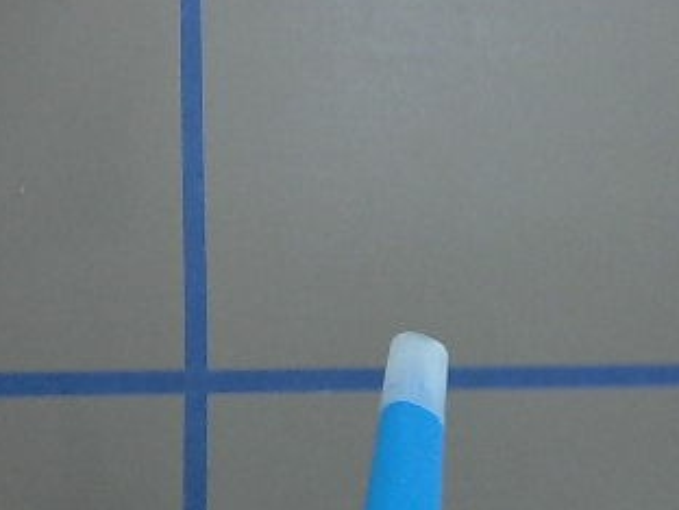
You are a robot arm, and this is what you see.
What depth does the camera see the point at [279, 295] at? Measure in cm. 45.9
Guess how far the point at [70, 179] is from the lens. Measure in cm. 45.4
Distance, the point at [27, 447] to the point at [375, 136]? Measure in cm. 21.0
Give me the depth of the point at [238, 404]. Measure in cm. 44.9
